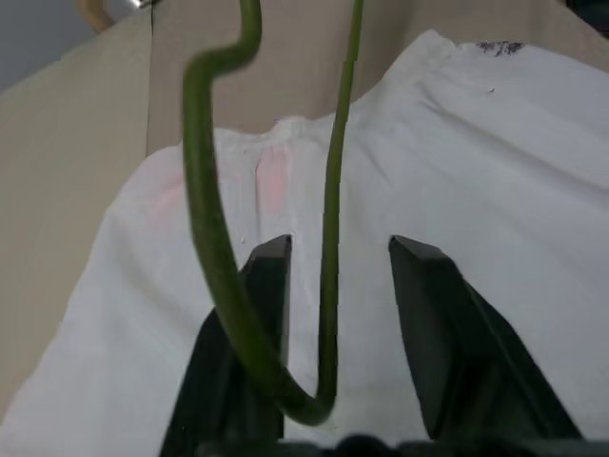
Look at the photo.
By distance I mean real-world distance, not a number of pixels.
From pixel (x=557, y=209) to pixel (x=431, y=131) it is 91 millimeters.
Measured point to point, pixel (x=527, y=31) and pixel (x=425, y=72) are 92 millimeters apart.
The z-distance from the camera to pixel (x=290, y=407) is 70 millimeters.
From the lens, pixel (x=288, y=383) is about 69 millimeters away.
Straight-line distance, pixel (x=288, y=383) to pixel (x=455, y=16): 353 millimeters.
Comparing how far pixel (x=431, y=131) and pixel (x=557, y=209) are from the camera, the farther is pixel (x=431, y=131).
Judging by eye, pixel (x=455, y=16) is 319 millimeters from the camera.
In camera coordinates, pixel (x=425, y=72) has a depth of 270 millimeters.
